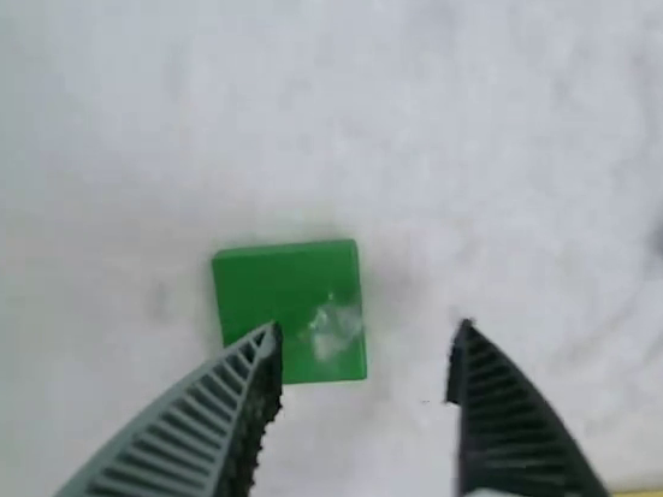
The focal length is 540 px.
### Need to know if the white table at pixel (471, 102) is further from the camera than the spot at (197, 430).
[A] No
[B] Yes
B

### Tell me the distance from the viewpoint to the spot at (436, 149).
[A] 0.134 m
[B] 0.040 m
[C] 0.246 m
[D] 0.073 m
A

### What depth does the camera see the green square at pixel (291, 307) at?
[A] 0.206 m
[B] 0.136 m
B

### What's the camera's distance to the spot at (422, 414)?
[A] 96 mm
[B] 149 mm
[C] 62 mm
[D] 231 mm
B

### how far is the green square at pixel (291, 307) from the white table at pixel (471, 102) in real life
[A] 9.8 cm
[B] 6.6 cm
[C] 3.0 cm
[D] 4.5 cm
B

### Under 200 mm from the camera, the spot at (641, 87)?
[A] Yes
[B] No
A

